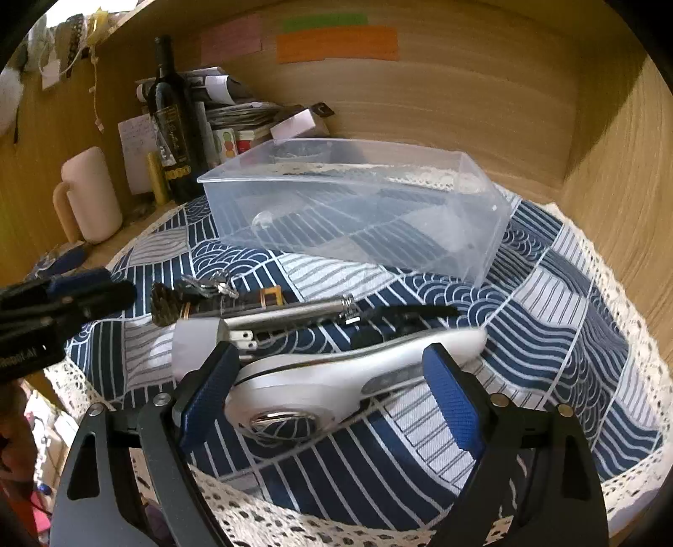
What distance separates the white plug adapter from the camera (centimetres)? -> 12.3
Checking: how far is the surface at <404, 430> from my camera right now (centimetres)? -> 11.6
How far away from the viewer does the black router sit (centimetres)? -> Not in this picture.
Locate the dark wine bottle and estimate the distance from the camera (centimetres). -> <170, 122>, 26.6 centimetres
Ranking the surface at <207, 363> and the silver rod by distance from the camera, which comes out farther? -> silver rod
